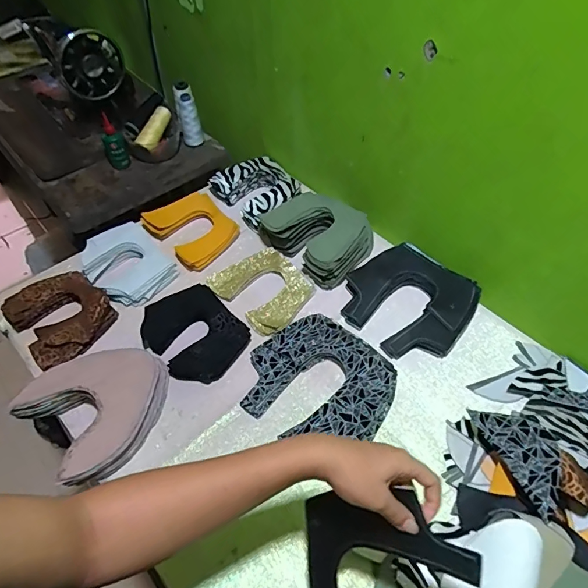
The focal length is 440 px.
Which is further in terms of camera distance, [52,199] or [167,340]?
[52,199]

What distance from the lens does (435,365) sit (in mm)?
659

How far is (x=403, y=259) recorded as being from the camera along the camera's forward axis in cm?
75.4

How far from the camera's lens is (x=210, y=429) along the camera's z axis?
602 mm

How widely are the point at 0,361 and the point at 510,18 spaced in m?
1.78

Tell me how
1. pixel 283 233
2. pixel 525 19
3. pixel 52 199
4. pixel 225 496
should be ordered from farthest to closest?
pixel 52 199
pixel 283 233
pixel 525 19
pixel 225 496

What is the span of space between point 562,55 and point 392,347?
432 mm

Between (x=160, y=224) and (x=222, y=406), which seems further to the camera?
(x=160, y=224)

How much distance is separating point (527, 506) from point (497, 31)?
0.56 meters

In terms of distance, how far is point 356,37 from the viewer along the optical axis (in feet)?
2.20

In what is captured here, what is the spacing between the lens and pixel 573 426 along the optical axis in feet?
1.88

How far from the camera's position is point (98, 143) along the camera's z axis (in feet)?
3.51

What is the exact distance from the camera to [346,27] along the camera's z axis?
2.225ft

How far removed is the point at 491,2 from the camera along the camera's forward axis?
49.8cm

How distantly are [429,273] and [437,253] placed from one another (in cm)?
4.5

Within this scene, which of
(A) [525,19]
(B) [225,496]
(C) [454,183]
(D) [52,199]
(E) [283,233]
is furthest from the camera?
(D) [52,199]

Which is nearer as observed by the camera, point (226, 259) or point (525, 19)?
point (525, 19)

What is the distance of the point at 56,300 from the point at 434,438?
628mm

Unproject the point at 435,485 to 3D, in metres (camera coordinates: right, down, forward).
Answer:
(0.129, 0.175, 0.402)

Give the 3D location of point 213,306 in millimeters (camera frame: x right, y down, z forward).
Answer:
(-132, 21, 725)

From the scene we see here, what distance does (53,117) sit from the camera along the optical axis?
44.29 inches

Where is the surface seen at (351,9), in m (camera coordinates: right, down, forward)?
(0.086, -0.427, 0.657)

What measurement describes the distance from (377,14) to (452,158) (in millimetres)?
227
